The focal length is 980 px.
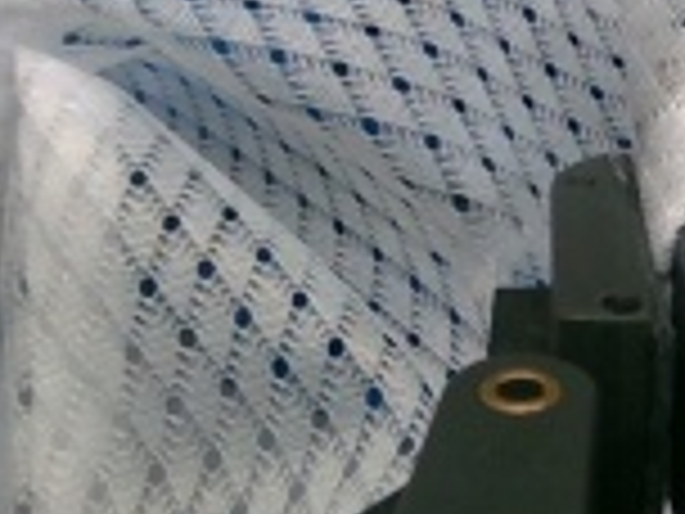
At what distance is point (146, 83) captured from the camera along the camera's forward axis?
134mm

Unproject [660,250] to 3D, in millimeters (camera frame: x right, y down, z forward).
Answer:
(29, 0, 86)

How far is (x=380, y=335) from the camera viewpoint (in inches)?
5.05

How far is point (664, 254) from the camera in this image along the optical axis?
86mm

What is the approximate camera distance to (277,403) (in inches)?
5.02

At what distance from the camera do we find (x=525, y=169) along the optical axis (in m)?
0.126

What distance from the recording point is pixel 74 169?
0.415 feet

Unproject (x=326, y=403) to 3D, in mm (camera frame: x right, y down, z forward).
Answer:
(-1, 18, 128)

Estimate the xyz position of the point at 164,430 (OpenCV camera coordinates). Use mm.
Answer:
(-21, 21, 129)

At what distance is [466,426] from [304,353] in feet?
0.197

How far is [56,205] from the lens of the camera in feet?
0.415

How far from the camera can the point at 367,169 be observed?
129 mm

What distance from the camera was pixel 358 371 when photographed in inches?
4.99
